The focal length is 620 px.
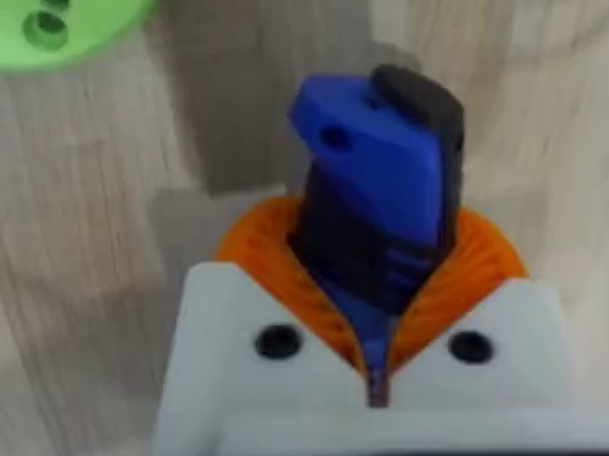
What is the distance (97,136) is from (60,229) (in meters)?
0.037

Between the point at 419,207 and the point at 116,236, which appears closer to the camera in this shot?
the point at 419,207

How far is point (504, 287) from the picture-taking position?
0.162 meters

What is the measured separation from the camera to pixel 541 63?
0.663 ft

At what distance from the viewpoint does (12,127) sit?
0.189 metres

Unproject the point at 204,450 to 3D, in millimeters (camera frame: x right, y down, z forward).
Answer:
(-19, 42, 122)

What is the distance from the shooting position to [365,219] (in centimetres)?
16.6

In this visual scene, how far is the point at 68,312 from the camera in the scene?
0.758ft

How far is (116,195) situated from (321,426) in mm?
120

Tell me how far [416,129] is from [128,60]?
0.087 meters

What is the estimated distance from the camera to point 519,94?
208 millimetres

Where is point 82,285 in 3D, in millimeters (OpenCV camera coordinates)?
(-77, 20, 226)

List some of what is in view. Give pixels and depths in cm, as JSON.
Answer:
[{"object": "screwdriver", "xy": [375, 182], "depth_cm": 16.2}]

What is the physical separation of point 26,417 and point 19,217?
94 mm

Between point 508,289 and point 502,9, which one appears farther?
point 502,9

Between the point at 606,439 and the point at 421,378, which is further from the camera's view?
the point at 421,378

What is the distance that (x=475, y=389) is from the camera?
0.133m

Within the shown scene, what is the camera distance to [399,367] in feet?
0.466
